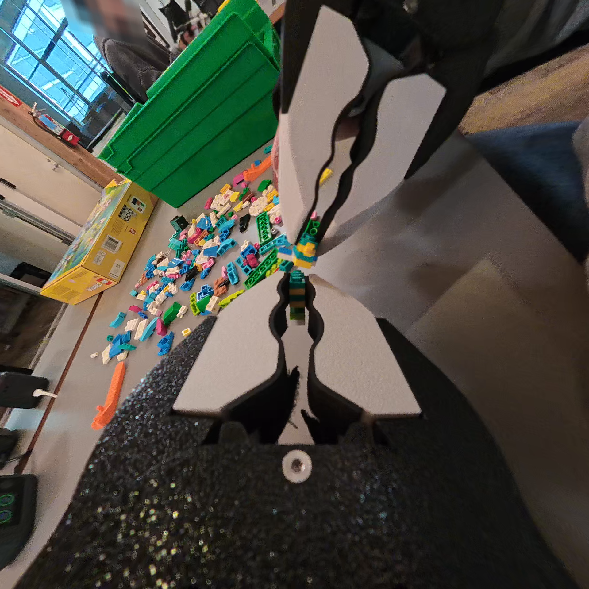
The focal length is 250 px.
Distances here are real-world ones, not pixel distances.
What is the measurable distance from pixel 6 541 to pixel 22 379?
23.8 centimetres

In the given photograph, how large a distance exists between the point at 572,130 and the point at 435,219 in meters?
0.202

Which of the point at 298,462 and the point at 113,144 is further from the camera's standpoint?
the point at 113,144

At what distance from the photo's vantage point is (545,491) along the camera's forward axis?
0.307ft

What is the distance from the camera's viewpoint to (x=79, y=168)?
2.853 m

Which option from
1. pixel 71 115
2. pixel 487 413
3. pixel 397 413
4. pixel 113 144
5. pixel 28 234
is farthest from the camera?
pixel 71 115

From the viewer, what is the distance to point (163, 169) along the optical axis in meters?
0.400

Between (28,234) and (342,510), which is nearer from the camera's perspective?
(342,510)

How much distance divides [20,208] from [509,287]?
4910 millimetres

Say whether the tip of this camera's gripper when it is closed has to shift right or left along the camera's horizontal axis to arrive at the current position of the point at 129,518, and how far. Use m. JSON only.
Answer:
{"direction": "left", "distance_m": 0.029}

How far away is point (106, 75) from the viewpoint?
123.4 centimetres

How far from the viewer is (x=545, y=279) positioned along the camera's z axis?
0.123m

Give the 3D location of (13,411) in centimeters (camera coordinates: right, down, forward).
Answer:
(-50.4, 20.9, 44.3)

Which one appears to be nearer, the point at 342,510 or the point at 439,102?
the point at 342,510

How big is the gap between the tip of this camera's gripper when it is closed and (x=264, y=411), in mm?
85

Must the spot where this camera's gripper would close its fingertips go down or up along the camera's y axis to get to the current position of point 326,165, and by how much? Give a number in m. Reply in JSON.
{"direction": "up", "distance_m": 0.050}

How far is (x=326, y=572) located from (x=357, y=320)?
6.8 centimetres

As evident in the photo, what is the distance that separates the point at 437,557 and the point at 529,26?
291 millimetres

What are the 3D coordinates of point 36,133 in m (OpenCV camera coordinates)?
(-2.638, -1.644, 2.525)

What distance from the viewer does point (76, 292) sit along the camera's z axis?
0.491 meters

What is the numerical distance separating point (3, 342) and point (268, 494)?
562.8 cm

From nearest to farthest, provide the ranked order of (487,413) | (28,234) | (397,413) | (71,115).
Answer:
(397,413)
(487,413)
(28,234)
(71,115)

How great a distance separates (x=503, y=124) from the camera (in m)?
1.011

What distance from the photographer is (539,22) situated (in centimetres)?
16.7

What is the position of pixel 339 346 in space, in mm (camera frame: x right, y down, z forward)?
(15, 17, 83)

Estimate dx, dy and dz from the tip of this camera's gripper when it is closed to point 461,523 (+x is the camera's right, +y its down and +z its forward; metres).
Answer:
(0.028, 0.049, -0.101)

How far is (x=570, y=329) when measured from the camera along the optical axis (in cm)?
11.0
